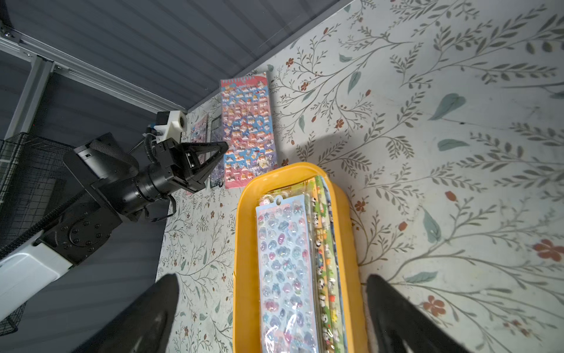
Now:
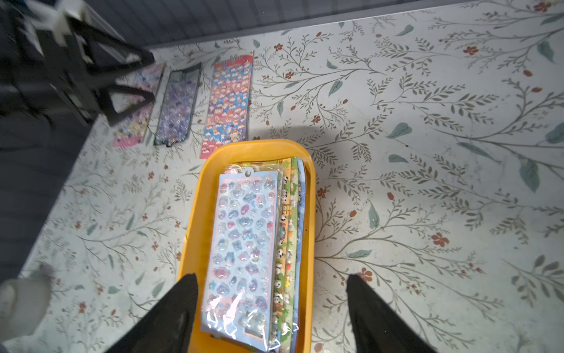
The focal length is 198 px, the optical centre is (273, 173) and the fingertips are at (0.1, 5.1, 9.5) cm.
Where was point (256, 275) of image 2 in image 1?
[301, 309]
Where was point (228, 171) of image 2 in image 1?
[262, 202]
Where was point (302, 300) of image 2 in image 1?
[350, 339]
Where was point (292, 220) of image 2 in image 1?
[327, 245]
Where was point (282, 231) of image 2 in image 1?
[319, 258]
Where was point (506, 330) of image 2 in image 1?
out of view
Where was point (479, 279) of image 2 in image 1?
out of view
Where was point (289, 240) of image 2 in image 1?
[328, 268]
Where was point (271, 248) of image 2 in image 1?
[310, 279]
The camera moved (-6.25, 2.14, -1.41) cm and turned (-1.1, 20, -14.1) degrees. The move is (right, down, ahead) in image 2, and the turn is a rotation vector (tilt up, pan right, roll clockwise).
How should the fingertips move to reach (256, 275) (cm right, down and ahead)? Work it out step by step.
Same point in image 1: (301, 309)
Lens distortion: small
Without the rotation = (301, 309) rotated by (1.1, -20, 14.1) degrees = (197, 303)
Shift in x = 197 − 256 = -59 px
Pixels from centre = 197 − 273 = -76 px
Depth = (focal length × move right − pixels from centre × move ahead) ÷ shift = (198 × (-6.25) − (-76) × (-1.41)) ÷ (-59) = (-1237.5 − 107.16) ÷ (-59) = -1344.66 ÷ (-59) = 22.8 cm
Right of the camera ≈ -1.9 cm
Down from the camera ≈ 11.1 cm
Offset = (right, down, depth) − fingertips = (-1.9, 11.1, 22.8) − (0.1, 5.1, 9.5) = (-2.0, 6.0, 13.3) cm
Between the fingers? no
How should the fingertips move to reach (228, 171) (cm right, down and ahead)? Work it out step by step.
Same point in image 1: (262, 202)
Lens distortion: small
Without the rotation = (262, 202) rotated by (1.1, -20, 14.1) degrees = (182, 188)
Shift in x = 182 − 228 = -46 px
Pixels from centre = 182 − 273 = -91 px
Depth = (focal length × move right − pixels from centre × move ahead) ÷ shift = (198 × (-6.25) − (-91) × (-1.41)) ÷ (-46) = (-1237.5 − 128.31) ÷ (-46) = -1365.81 ÷ (-46) = 29.7 cm
Right of the camera = (x − centre x) × depth ÷ focal length = (228 − 273) × 29.7 ÷ 198 = -6.8 cm
Down from the camera = (y − centre y) × depth ÷ focal length = (171 − 173) × 29.7 ÷ 198 = -0.3 cm
Offset = (right, down, depth) − fingertips = (-6.8, -0.3, 29.7) − (0.1, 5.1, 9.5) = (-6.9, -5.4, 20.2) cm
Between the fingers? no
